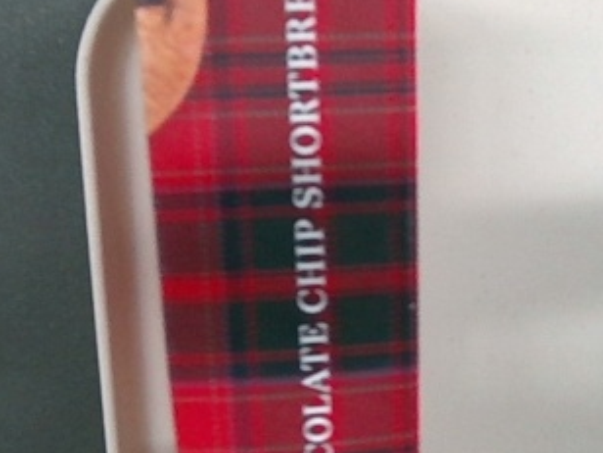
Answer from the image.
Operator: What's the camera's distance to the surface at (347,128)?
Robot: 11.3 centimeters.
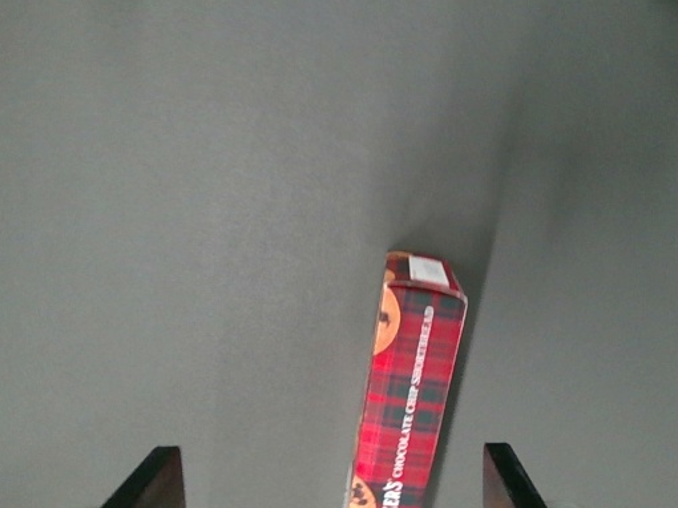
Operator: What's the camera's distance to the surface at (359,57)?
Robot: 29.9 centimeters.
